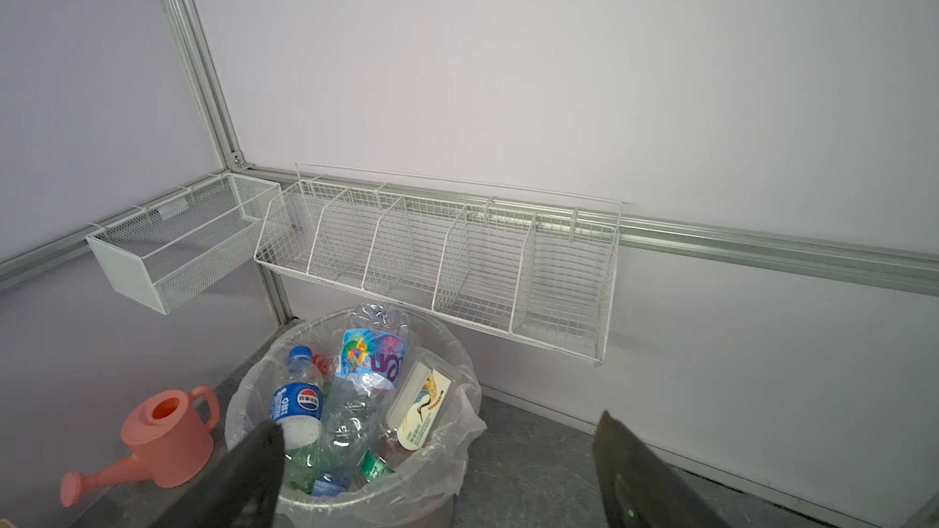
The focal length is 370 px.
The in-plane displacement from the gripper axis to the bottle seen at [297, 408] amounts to 15.9cm left and 26.1cm down.
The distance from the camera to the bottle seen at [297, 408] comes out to 41.5cm.
